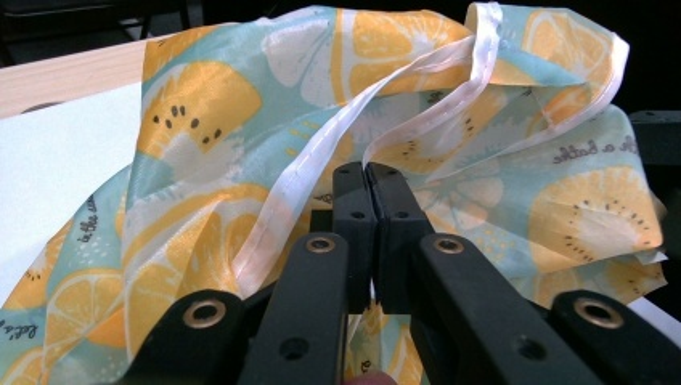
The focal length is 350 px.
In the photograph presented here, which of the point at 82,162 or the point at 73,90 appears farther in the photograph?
the point at 73,90

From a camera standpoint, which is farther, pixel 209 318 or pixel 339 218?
pixel 339 218

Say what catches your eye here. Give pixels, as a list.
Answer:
- white strap (357, 108)

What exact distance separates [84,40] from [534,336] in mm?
1132

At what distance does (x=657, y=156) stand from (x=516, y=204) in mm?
78

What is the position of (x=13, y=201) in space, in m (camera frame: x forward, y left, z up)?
(0.211, 0.199, -0.005)

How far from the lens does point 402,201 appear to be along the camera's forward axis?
0.299 ft

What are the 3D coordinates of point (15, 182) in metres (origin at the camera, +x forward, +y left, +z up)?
(0.219, 0.206, 0.007)

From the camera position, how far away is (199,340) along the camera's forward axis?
5.3 cm

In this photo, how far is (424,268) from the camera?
0.070 meters

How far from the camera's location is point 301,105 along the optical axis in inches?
4.84

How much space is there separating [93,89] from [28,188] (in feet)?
0.377

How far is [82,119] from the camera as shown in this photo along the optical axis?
0.865ft

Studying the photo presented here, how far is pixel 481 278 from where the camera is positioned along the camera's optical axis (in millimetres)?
64

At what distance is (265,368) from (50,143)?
28.2cm

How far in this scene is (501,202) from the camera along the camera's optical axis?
0.126 m

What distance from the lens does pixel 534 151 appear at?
0.412ft

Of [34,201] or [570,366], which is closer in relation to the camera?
[570,366]
